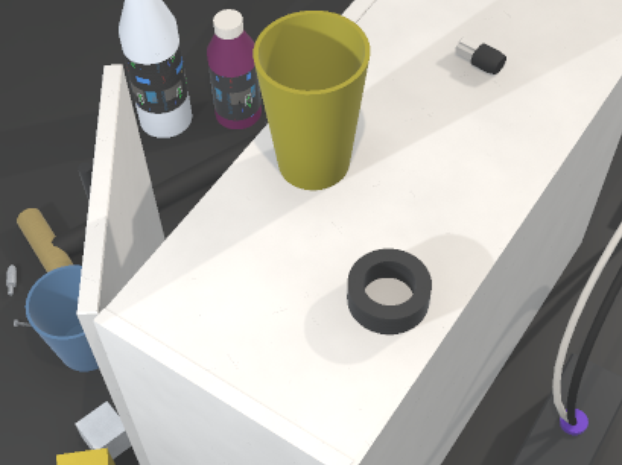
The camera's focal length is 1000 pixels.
I want to know how far the surface at 526,205 is from the camera.
A. 105.4 centimeters B. 66.8 centimeters C. 262.3 centimeters D. 166.3 centimeters
Answer: B
Straight-line distance, the bottle located at 151,49 to the surface at 262,134?
A. 17.3 centimeters B. 8.7 centimeters C. 34.5 centimeters
Answer: C
farther from camera: the block located at 104,430 than the surface at 225,50?
A. No B. Yes
Answer: A
In the actual world, the plug located at 481,55 is how far from the block located at 104,430?
A. 20.1 centimeters B. 30.3 centimeters C. 45.5 centimeters
Answer: C
At what distance from the camera does the bottle located at 151,49 appear?
A. 181.9 centimeters B. 100.8 centimeters
Answer: B
What's the range from the camera to the plug located at 481,55?
A. 121.3 centimeters B. 72.9 centimeters
Answer: B
How far is the surface at 566,218 from me, looking through this camera?
A. 83.9 centimeters B. 130.2 centimeters
Answer: A
Say which is more distant from the camera: the surface at 251,292 or the surface at 157,119.
A. the surface at 251,292 B. the surface at 157,119
Answer: B
